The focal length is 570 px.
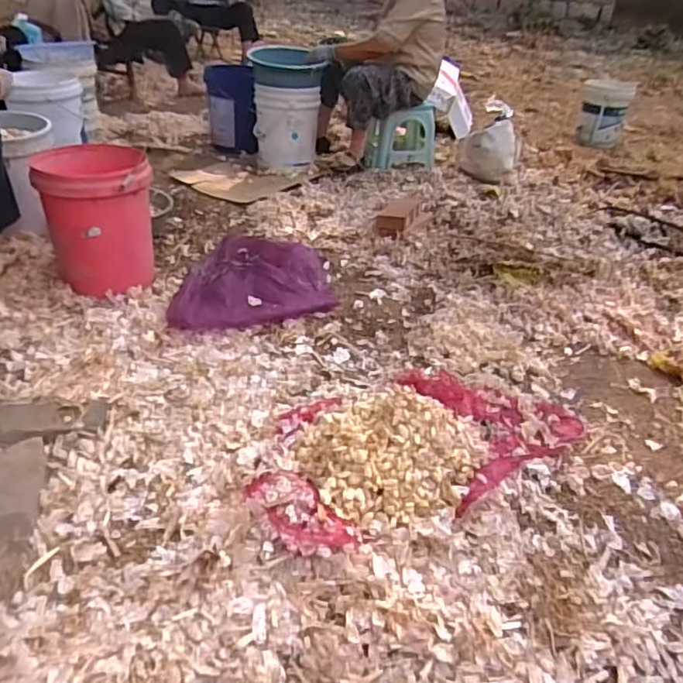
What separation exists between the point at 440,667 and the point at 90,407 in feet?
2.922

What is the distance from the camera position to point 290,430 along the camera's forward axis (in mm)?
1285

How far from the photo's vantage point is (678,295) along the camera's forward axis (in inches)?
79.70

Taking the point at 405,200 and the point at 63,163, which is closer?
the point at 63,163

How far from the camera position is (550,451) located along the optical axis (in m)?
1.367

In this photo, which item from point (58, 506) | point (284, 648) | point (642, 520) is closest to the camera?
point (284, 648)

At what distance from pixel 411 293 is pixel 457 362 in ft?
1.392

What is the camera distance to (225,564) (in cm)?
102.1

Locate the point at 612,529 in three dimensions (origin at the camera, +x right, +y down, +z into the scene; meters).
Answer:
(0.571, 0.395, 1.210)

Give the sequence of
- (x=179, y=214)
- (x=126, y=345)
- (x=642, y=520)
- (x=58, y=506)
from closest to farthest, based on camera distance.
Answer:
(x=58, y=506)
(x=642, y=520)
(x=126, y=345)
(x=179, y=214)

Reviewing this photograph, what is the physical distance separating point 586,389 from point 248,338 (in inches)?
38.06

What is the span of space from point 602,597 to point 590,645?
11.4 cm

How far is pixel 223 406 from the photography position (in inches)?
55.36

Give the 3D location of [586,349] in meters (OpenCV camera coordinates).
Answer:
(0.751, 0.025, 1.762)

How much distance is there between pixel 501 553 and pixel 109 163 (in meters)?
1.651

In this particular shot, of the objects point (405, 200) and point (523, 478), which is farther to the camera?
point (405, 200)

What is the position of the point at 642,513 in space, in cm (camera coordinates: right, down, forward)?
(65.2, 37.2, 124.6)

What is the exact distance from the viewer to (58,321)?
1.671 metres

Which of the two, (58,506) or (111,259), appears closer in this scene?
(58,506)

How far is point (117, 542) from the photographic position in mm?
1075

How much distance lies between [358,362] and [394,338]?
17.2cm

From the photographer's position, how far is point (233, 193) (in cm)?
267.3

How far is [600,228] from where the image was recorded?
239.5 centimetres
